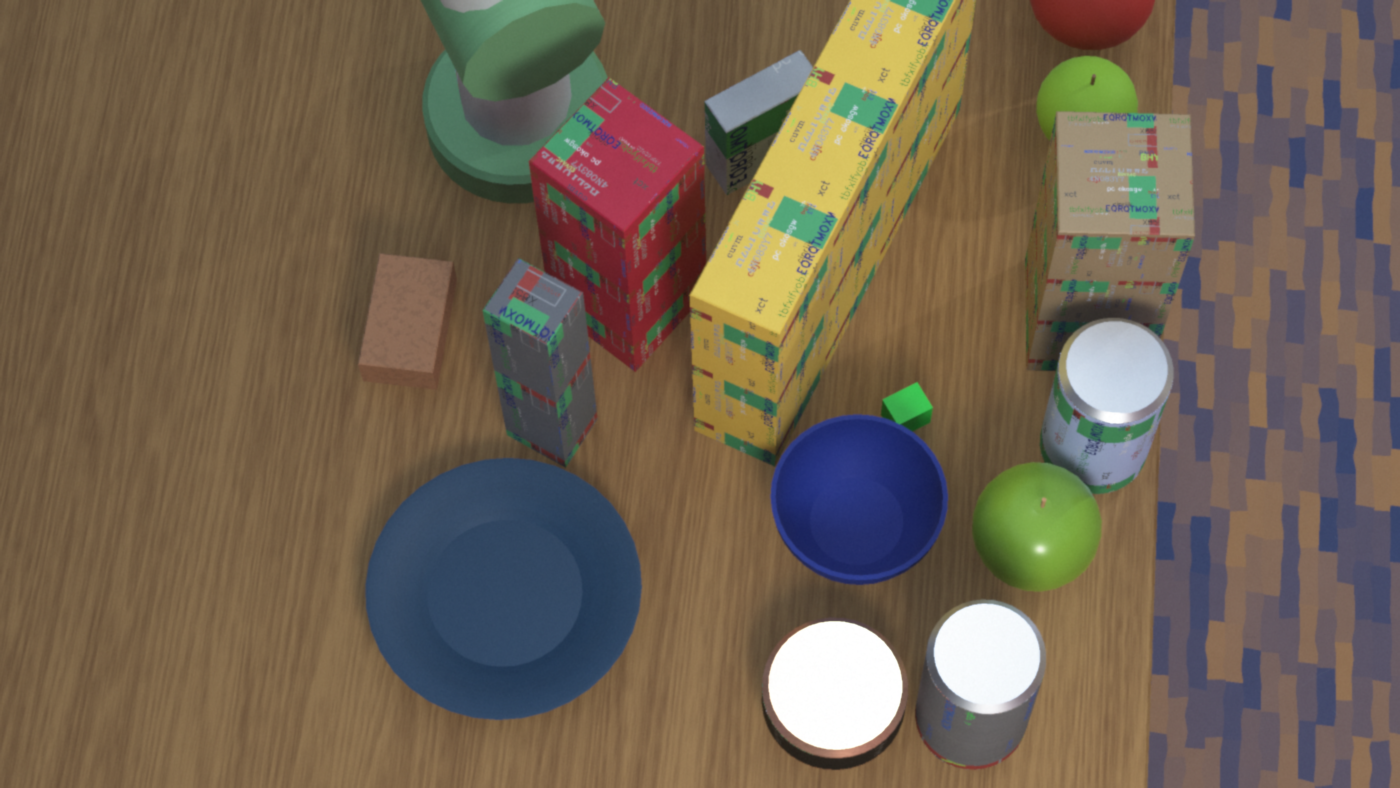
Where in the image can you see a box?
(750,120)

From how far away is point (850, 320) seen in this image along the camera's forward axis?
180.0 cm

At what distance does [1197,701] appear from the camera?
2.424 meters

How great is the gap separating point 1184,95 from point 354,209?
41.84 inches

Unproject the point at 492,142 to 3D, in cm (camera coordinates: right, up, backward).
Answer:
(-13.1, 15.8, -181.4)

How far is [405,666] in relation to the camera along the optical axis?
1.703 m

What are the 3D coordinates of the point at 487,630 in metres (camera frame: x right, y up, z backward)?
(-0.127, -0.141, -1.721)

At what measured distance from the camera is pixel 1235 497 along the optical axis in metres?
2.495

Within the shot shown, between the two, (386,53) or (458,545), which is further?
(386,53)

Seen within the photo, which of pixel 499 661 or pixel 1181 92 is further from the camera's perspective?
pixel 1181 92

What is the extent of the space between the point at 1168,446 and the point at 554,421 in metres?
0.953

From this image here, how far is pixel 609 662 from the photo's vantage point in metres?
1.701

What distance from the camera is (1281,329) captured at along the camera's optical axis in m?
2.557

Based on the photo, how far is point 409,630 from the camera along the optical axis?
5.625 feet

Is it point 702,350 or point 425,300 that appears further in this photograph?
point 425,300

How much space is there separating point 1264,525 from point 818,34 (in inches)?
31.79

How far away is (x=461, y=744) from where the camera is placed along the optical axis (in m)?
1.698

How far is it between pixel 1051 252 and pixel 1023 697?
25.6cm
